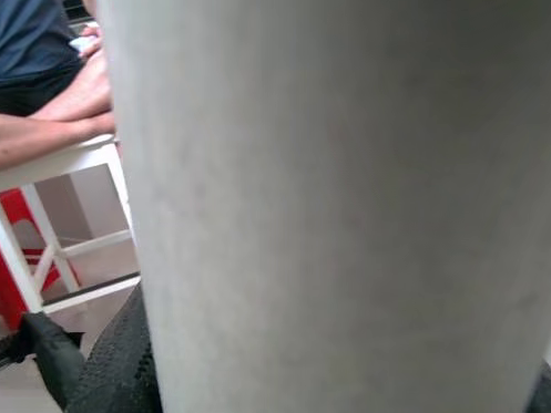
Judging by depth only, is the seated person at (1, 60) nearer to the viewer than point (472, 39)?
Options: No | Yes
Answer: No
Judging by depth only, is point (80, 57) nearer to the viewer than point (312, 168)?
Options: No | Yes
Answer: No
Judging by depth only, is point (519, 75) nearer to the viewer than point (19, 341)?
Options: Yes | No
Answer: Yes
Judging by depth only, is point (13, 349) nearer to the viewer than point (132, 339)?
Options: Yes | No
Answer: No
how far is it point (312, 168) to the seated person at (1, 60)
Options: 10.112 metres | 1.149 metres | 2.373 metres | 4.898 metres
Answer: 1.149 metres
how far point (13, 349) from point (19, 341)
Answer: 0.004 metres
